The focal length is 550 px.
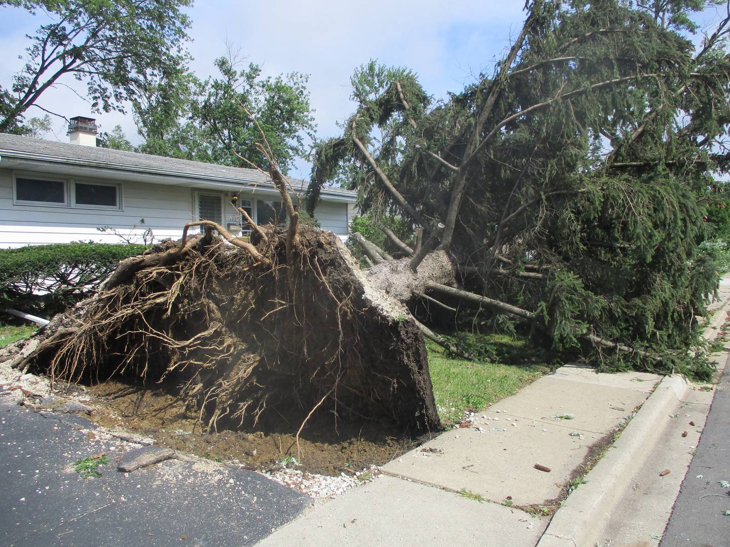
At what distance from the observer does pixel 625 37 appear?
7504 mm

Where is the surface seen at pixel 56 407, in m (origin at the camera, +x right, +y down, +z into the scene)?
(-2.85, 1.24, 5.07)

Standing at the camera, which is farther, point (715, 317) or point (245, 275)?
point (715, 317)

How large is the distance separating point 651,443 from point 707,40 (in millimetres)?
7645

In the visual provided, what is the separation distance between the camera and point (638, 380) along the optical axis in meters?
6.84

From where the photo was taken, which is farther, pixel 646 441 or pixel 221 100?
pixel 221 100

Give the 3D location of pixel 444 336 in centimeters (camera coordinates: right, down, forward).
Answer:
(120, 95, 822)

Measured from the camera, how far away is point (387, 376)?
452 centimetres

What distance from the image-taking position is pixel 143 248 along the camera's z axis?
31.8 feet

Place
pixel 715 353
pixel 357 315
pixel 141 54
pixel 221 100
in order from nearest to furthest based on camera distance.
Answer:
1. pixel 357 315
2. pixel 715 353
3. pixel 141 54
4. pixel 221 100

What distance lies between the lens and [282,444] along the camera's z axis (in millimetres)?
4508

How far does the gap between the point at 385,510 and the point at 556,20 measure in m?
7.29

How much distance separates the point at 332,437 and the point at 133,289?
245cm

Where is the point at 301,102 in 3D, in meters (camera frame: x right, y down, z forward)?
(-3.66, -9.88, 31.55)

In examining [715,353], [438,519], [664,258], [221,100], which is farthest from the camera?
[221,100]

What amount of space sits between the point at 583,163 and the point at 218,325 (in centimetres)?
534

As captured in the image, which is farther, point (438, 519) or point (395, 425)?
point (395, 425)

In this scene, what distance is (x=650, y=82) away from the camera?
761cm

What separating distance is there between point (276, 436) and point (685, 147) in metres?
7.65

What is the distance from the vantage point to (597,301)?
7.05 metres

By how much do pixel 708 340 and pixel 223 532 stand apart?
889 centimetres

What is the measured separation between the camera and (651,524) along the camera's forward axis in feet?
11.8

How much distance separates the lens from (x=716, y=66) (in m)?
8.17
